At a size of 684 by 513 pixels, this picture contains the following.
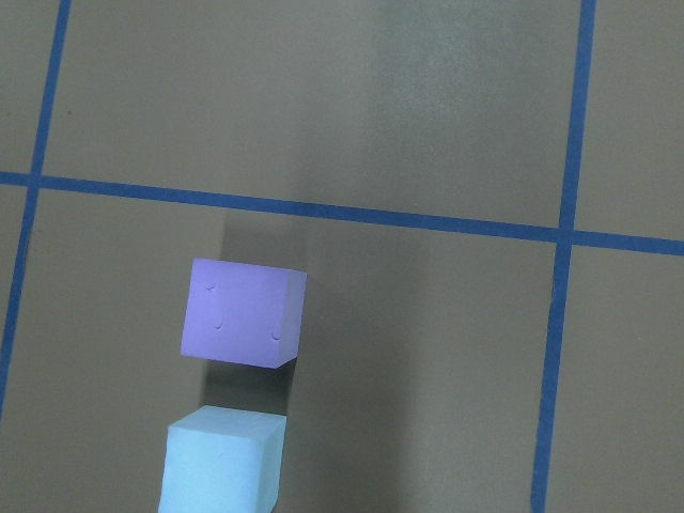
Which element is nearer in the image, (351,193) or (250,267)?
(250,267)

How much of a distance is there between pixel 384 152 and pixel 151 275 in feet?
0.649

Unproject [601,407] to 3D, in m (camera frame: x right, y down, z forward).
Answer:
(0.172, 0.102, 0.327)

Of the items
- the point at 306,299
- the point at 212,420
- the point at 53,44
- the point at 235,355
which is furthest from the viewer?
the point at 53,44

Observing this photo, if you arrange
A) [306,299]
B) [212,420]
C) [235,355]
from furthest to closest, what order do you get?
[306,299] > [212,420] > [235,355]

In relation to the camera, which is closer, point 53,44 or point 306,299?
point 306,299

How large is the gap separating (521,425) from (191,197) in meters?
0.287

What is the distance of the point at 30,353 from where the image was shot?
0.382m

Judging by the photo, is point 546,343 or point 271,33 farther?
point 271,33

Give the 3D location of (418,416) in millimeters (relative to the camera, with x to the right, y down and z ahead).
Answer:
(53, 112, 342)

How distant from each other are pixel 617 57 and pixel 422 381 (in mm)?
263

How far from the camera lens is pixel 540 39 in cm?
35.0

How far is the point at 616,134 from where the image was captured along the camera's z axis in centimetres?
33.9

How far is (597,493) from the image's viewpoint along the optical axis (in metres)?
0.323

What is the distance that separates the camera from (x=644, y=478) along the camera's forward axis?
32.0cm

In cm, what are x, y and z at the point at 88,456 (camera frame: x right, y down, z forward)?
(-19.1, 15.2, 37.0)

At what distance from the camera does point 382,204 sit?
1.167ft

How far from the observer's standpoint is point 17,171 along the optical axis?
1.295 feet

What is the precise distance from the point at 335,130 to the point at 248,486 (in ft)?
0.804

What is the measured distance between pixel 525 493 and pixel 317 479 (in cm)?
14.1

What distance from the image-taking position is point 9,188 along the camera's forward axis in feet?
1.295

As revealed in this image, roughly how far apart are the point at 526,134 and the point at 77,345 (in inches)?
14.47

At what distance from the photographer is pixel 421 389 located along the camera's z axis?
34.3cm
